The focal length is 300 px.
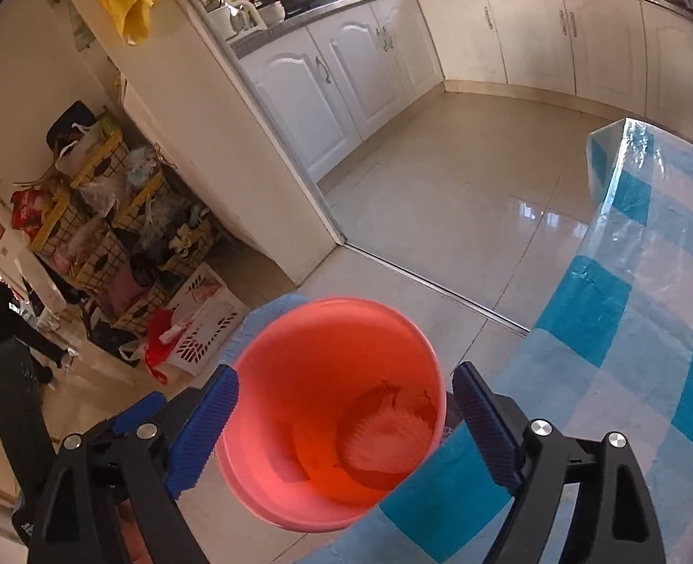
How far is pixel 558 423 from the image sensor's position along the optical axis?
97mm

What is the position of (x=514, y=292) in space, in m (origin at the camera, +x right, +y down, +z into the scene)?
(0.470, 0.028, 0.742)

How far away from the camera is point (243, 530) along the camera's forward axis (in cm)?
61.3

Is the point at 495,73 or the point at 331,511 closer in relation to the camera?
the point at 331,511

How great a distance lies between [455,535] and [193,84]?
86.6 centimetres

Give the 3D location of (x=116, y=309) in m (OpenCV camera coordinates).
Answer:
(-0.971, 0.112, 0.987)

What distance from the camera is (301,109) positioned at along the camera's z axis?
1.046 meters

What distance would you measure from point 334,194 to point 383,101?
56.7 centimetres

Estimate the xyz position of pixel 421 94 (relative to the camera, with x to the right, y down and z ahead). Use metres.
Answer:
(0.428, -1.085, 1.449)

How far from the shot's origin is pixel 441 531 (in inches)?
3.54

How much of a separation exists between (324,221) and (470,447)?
95.3cm

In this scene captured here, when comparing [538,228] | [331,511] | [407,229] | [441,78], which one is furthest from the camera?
[441,78]

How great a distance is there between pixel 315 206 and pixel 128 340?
101.6cm

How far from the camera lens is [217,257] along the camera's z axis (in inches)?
51.70

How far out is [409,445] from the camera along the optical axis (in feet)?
1.156

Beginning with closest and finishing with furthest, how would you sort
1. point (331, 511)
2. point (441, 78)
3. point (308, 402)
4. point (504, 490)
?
point (504, 490) < point (331, 511) < point (308, 402) < point (441, 78)

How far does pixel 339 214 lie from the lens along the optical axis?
121.1 cm

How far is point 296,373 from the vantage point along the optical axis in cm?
33.8

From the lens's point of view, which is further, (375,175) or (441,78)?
(441,78)

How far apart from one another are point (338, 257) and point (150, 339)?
31.48 inches

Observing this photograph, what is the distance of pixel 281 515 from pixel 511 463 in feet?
0.683

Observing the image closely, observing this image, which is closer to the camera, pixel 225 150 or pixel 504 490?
pixel 504 490

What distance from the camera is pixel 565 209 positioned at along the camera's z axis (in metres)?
0.803
